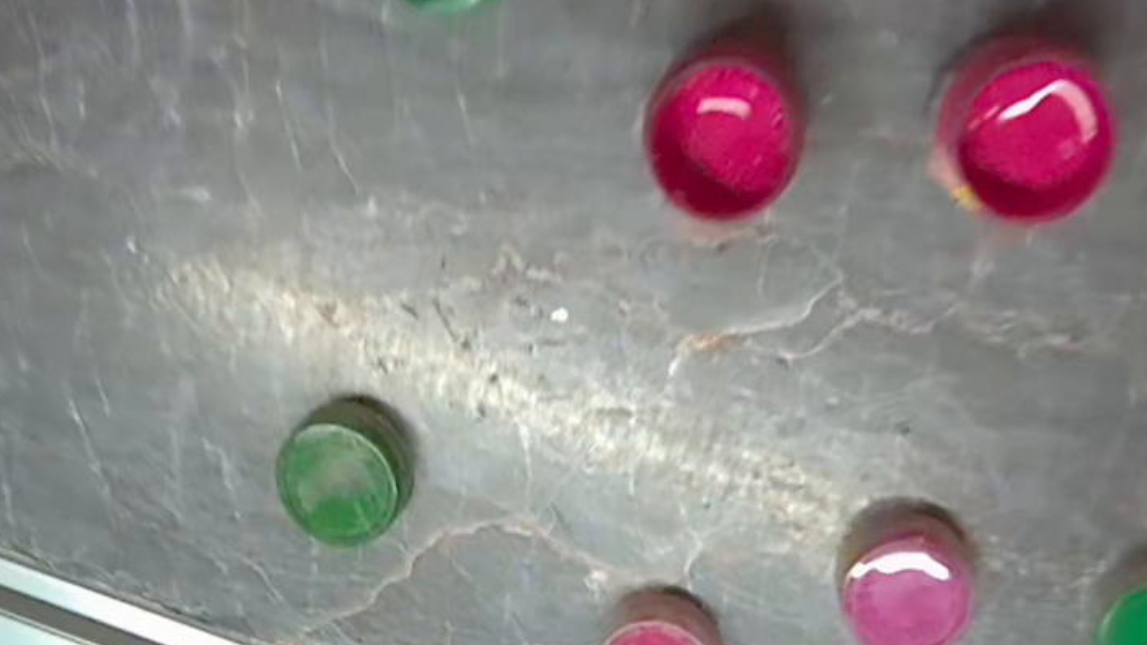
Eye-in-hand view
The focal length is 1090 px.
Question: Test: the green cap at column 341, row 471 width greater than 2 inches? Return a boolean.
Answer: false

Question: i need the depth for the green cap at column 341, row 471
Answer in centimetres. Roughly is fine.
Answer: 28

